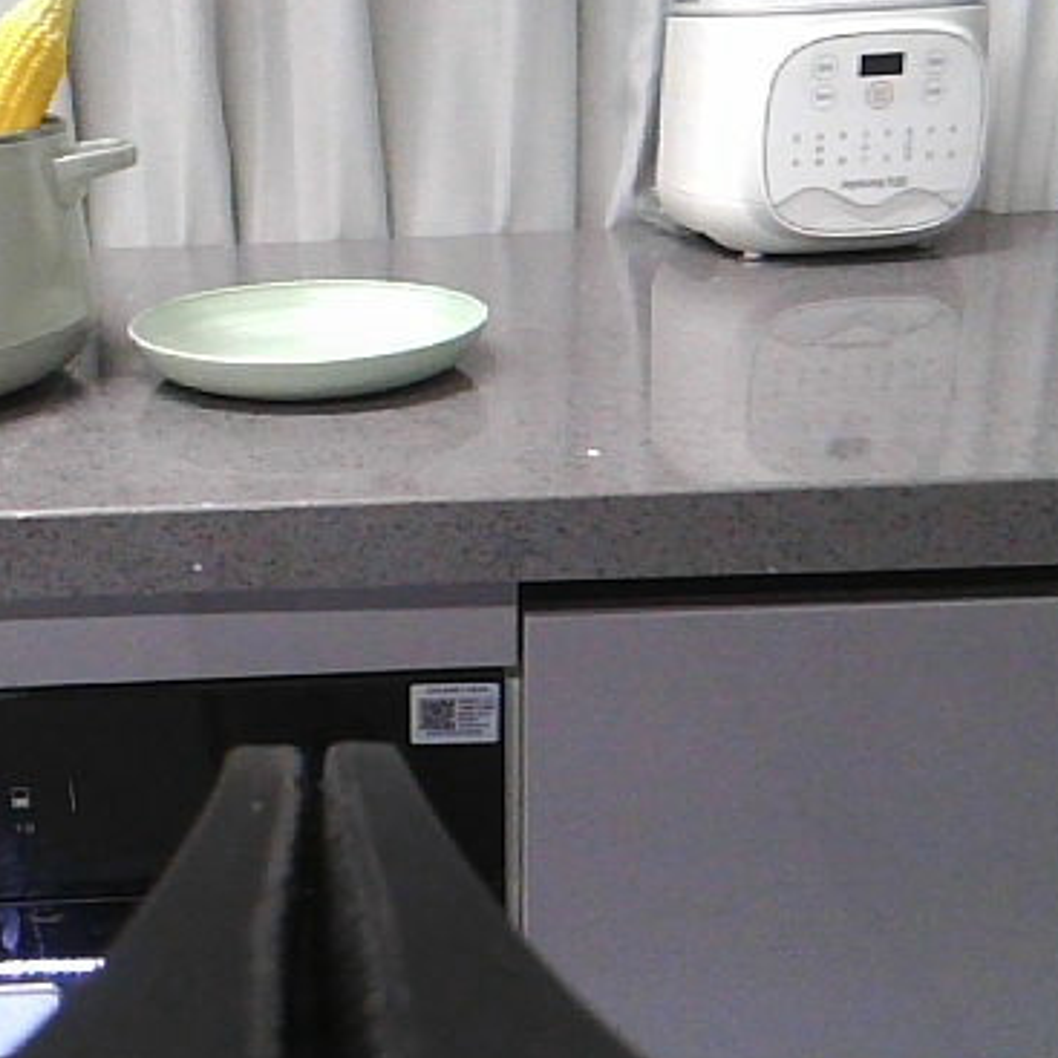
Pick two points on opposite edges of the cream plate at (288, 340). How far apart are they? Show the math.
Physical size ≈ 18.4 cm
Edges: (134, 340), (474, 340)
Size in the image = 474 - 134 = 340 px
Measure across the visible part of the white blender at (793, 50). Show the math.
Physical size ≈ 21.0 cm
Edges: (667, 50), (984, 50)
Size in the image = 984 - 667 = 317 px
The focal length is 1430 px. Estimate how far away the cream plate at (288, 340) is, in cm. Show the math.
Depth = focal length · physical size / size in the image = 1430 · 18.4 / 340 = 77.4 cm
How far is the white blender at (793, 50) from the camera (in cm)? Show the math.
Depth = focal length · physical size / size in the image = 1430 · 21.0 / 317 = 94.7 cm
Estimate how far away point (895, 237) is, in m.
0.996
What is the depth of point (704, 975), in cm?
68.2
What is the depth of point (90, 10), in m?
1.142
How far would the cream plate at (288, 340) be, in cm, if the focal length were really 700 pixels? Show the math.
Depth = focal length · physical size / size in the image = 700 · 18.4 / 340 = 37.9 cm
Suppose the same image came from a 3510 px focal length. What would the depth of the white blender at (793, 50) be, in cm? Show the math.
Depth = focal length · physical size / size in the image = 3510 · 21.0 / 317 = 232.5 cm
